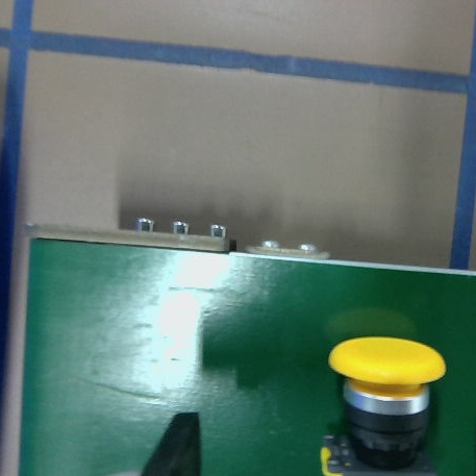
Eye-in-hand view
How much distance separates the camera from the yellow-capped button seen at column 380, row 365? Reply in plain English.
The yellow-capped button seen at column 380, row 365 appears at a camera distance of 175 millimeters.
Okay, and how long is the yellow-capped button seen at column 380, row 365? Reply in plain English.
Based on the photo, the length of the yellow-capped button seen at column 380, row 365 is estimated at 43 millimeters.
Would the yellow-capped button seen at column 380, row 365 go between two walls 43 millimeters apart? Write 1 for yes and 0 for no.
1
